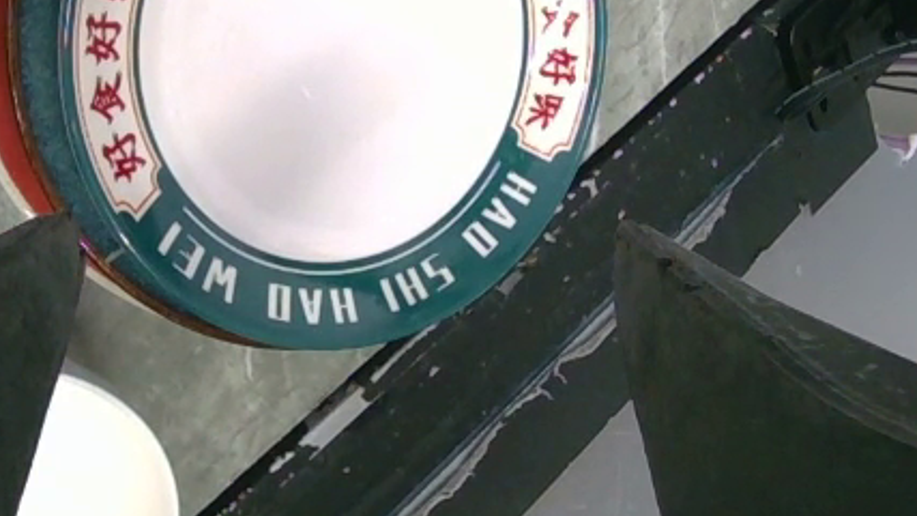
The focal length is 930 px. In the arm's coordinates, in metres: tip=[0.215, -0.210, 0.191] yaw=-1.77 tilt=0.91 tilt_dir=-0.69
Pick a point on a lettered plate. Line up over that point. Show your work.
Lettered plate: at (333, 18)
Spot straight below the gripper: (110, 139)
Offset right in the image ≈ 0.080 m
Offset up in the image ≈ 0.035 m
Image right, in the arm's axes = (cos(yaw), sin(yaw)) = (cos(-1.77), sin(-1.77)) = (-0.198, -0.980)
Image up, in the arm's axes = (-sin(yaw), cos(yaw)) = (0.980, -0.198)
Move = offset right × image right + offset up × image up = 0.080 × (-0.198, -0.980) + 0.035 × (0.980, -0.198) = (0.018, -0.085) m
Goal = tip + move = (0.215, -0.210) + (0.018, -0.085) = (0.233, -0.295) m
Length of the move = √(0.018² + (-0.085)²) = 0.087 m
Lined up already (within 0.02 m)? 0.087 ≥ 0.02, so no
